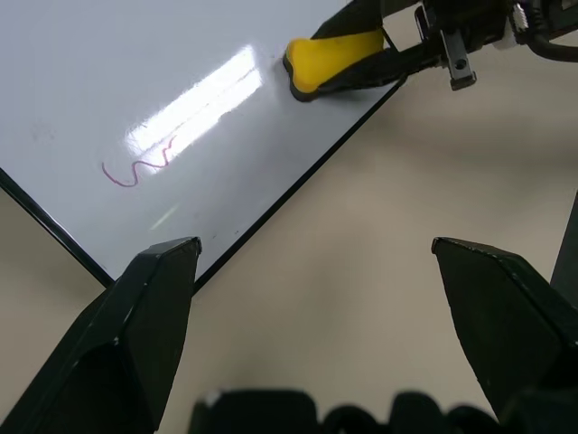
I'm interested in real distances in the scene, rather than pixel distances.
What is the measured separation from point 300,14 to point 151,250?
0.211 meters

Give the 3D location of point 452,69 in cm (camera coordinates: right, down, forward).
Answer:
(8.7, -7.9, 18.7)

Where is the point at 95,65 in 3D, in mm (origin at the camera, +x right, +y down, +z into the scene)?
(-93, -74, 169)

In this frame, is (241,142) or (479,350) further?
(241,142)

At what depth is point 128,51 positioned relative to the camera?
178 mm

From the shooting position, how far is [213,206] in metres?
0.193

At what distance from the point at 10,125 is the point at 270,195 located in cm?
12.7

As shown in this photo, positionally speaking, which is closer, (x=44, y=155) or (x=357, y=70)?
(x=44, y=155)

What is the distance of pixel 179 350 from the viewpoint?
0.277ft

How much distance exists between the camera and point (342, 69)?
22.1 cm

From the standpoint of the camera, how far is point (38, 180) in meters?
0.151

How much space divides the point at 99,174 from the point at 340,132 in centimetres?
15.0

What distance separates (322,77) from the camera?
0.725ft

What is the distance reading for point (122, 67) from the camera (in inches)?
6.92

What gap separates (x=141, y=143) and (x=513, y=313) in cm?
16.9

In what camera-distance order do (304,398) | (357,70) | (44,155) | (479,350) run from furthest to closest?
1. (357,70)
2. (44,155)
3. (479,350)
4. (304,398)

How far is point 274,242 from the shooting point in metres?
0.211

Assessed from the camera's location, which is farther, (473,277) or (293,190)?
(293,190)

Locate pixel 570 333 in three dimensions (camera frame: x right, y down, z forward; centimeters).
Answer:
(4.7, 1.9, 5.9)

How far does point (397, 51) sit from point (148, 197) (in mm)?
163

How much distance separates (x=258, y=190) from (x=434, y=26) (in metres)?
0.132

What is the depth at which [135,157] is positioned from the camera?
0.572 ft

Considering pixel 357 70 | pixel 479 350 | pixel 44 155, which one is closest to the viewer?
pixel 479 350
